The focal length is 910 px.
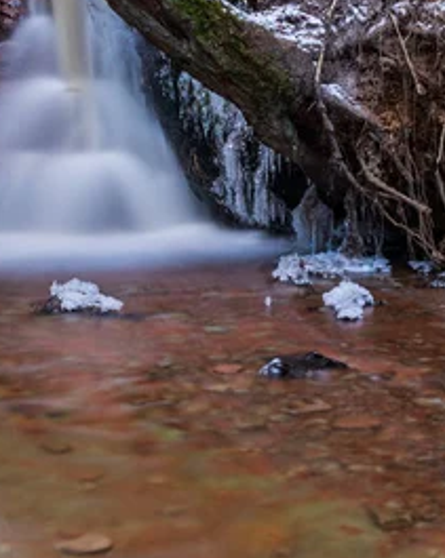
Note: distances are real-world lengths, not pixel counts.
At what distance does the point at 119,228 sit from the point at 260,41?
257 centimetres

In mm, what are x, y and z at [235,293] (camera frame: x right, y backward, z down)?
(72, -5137, 79)

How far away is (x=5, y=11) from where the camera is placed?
1091cm

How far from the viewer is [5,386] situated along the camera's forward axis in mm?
3550

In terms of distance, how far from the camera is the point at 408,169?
5.38 m

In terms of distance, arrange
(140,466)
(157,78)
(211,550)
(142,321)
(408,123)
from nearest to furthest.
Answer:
(211,550), (140,466), (142,321), (408,123), (157,78)

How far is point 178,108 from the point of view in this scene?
26.3 feet

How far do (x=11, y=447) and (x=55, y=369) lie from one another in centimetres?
80

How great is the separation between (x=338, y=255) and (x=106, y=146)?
3.34 metres

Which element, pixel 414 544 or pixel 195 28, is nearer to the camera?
pixel 414 544

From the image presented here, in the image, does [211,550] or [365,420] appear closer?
[211,550]

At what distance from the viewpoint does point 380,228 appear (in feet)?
20.0

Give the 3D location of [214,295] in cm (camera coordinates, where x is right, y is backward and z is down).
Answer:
(-5, -510, 9)

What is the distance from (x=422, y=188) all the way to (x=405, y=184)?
0.17 meters

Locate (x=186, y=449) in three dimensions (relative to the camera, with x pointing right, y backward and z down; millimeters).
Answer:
(-113, -2935, 539)

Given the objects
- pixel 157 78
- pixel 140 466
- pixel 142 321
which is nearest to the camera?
pixel 140 466

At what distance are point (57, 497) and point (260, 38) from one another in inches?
141

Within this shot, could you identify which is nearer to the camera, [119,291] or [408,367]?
[408,367]

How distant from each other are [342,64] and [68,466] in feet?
11.6

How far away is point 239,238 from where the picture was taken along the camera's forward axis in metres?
7.06

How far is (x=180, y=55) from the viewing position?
5.50m

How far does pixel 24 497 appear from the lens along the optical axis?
103 inches

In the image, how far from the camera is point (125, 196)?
7780 mm
